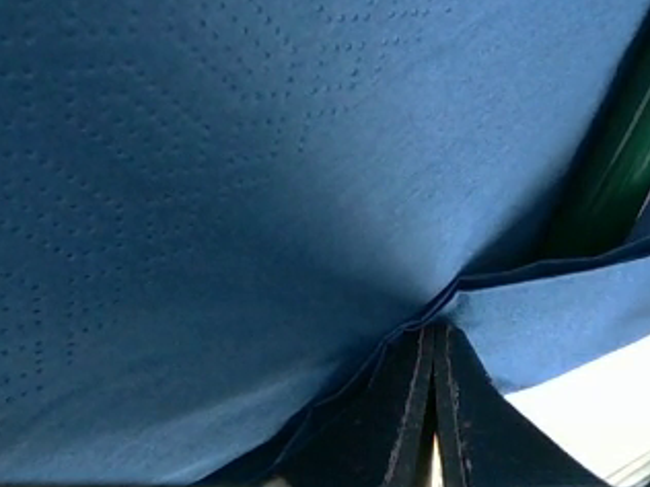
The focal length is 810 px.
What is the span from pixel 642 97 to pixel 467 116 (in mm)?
34

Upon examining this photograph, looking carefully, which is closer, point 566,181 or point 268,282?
point 268,282

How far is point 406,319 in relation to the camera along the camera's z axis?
5.66 inches

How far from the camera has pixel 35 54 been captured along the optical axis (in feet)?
0.241

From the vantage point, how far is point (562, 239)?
5.78 inches

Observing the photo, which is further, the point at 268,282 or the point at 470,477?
the point at 268,282

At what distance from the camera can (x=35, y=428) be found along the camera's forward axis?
0.111 m

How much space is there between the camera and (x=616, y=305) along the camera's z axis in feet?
0.531

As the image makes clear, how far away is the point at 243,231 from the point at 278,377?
3.9cm

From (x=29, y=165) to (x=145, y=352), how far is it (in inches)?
1.48

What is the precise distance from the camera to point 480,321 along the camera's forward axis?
0.151 meters

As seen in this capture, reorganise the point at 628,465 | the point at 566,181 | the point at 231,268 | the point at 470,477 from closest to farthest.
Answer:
the point at 470,477, the point at 231,268, the point at 566,181, the point at 628,465

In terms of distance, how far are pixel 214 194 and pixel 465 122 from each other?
38mm

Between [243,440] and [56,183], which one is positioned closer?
[56,183]

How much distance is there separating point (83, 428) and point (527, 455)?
64 mm

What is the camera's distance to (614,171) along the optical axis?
134mm

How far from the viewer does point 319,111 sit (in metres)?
0.095

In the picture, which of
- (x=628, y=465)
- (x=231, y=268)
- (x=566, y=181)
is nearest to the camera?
(x=231, y=268)

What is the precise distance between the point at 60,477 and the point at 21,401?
0.072ft

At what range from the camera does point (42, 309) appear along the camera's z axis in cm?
9.6

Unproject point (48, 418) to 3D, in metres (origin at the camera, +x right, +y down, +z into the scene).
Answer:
(-0.037, 0.023, 0.111)

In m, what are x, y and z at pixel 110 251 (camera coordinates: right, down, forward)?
(-0.024, 0.001, 0.094)

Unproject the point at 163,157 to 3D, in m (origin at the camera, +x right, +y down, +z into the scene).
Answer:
(-0.017, -0.009, 0.088)
